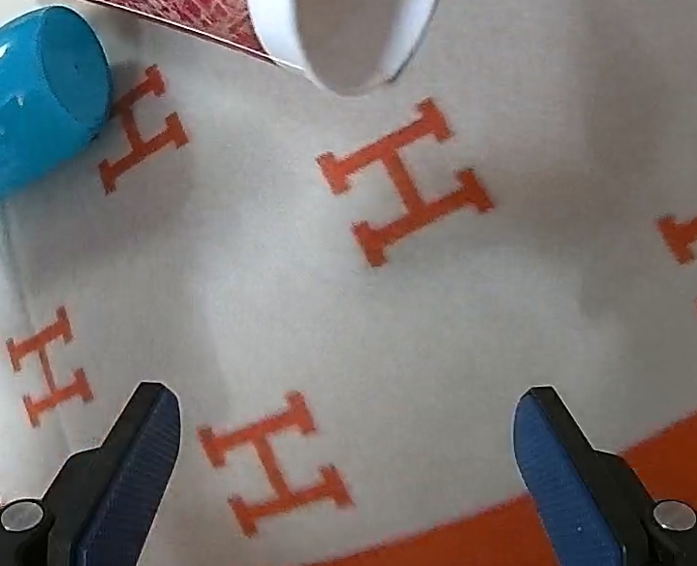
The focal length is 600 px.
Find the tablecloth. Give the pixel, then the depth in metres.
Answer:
[612, 264], 0.183 metres

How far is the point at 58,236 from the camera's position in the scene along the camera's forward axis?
0.26 meters

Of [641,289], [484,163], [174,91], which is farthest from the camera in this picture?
[174,91]

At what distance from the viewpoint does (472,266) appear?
7.79 inches

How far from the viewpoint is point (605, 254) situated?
18.3cm

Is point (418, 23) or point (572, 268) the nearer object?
point (572, 268)

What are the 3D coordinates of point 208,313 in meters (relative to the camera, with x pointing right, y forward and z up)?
(-0.055, 0.229, -0.012)

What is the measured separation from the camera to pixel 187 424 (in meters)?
0.23

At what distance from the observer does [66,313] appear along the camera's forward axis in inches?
10.00

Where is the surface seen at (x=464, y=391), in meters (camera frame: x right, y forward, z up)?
(0.039, 0.195, -0.036)

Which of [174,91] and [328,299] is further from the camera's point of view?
[174,91]

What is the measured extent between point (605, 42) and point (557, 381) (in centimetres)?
12.1

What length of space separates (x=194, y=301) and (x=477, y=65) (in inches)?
5.56

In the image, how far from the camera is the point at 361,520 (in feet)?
0.67

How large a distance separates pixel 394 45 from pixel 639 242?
0.365 feet

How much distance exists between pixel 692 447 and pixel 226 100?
220 mm

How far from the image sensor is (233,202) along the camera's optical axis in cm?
23.0

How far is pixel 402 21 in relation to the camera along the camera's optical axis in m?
0.20
